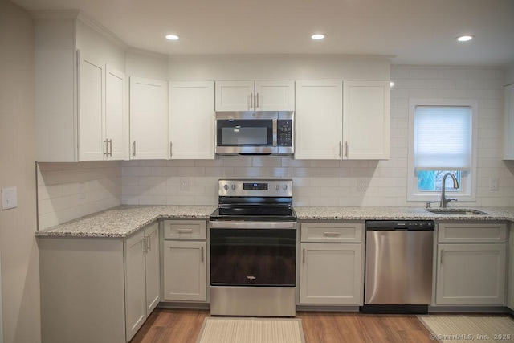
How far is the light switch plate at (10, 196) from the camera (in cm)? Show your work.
Opposite edges: (9, 187), (9, 209)
True size ≈ 13.6 cm
Apparent size = 209 − 187 = 22 px
Focal length ≈ 330 px
Depth = focal length × true size / apparent size = 330 × 13.6 / 22 = 204.0 cm
